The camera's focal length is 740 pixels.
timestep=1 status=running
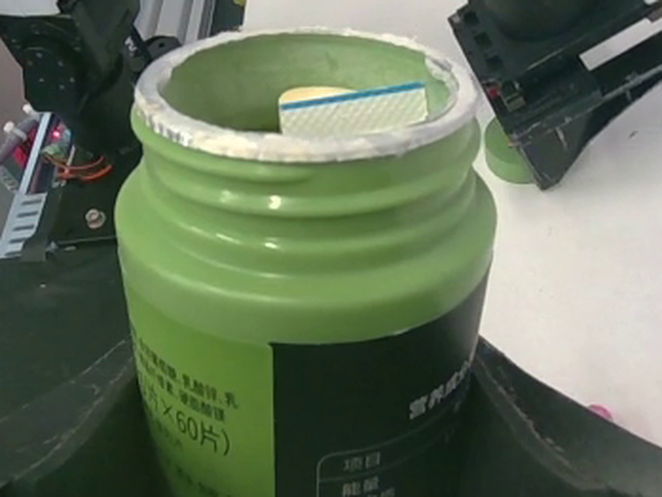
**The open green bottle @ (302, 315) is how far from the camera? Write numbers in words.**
eighty-one millimetres

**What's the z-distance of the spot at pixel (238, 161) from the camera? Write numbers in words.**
seventy-five millimetres

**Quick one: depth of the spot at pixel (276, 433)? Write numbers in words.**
ninety-one millimetres

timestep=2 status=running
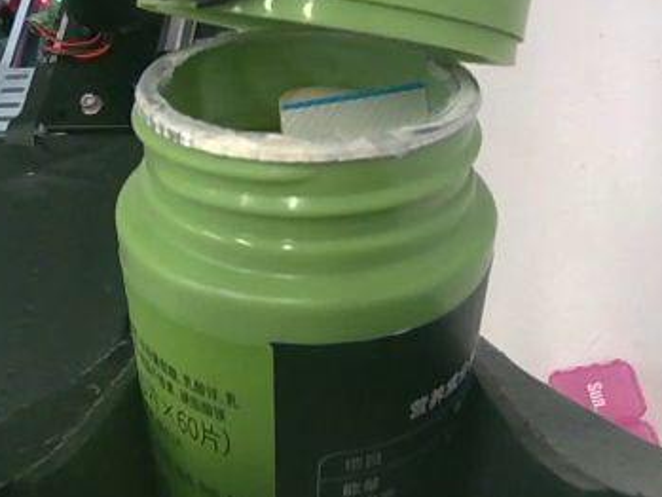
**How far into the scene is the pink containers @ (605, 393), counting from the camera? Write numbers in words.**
three hundred forty millimetres

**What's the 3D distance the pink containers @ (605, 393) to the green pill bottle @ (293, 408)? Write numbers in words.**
two hundred eighty-seven millimetres

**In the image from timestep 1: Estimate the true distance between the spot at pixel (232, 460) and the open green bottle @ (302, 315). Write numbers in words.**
twenty-six millimetres

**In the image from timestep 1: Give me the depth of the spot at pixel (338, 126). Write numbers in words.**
one hundred one millimetres

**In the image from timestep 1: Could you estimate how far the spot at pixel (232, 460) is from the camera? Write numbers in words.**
ninety-five millimetres

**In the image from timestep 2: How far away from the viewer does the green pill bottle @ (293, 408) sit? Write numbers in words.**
eighty-nine millimetres

